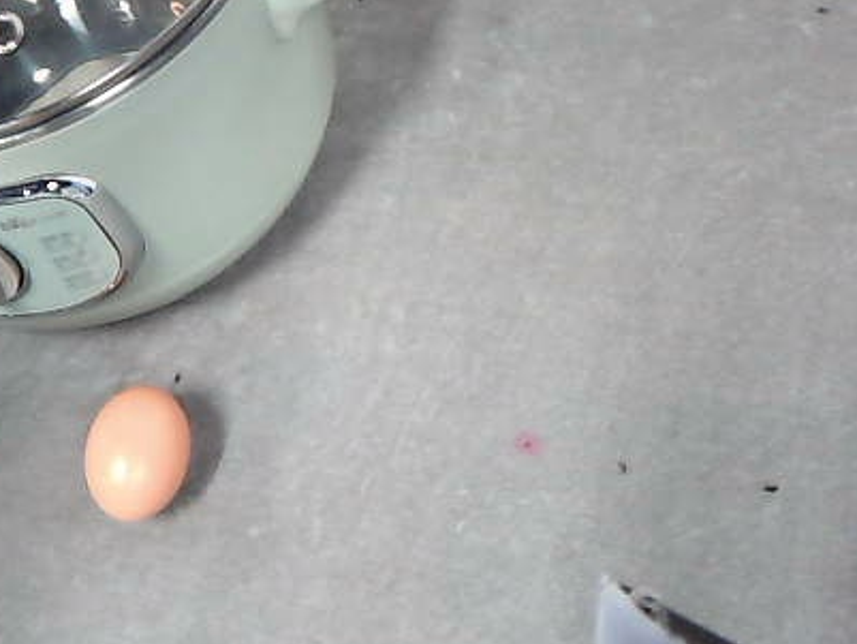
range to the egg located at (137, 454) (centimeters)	38.5
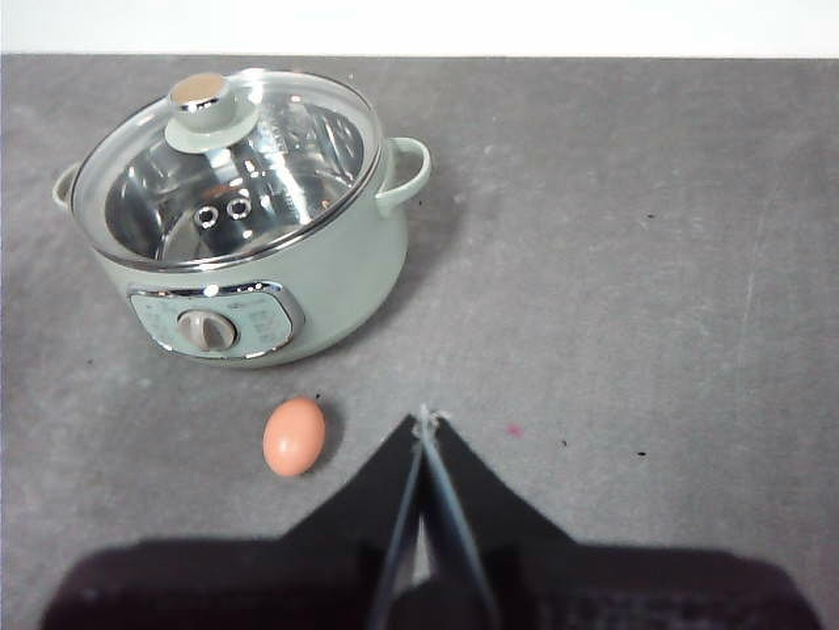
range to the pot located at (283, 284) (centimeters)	40.6
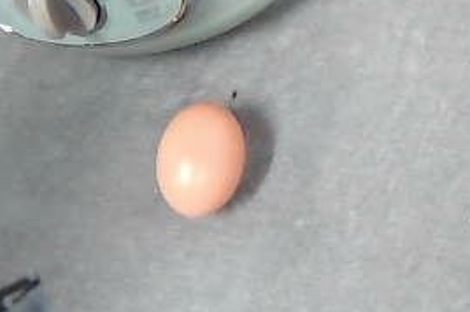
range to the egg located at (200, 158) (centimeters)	37.5
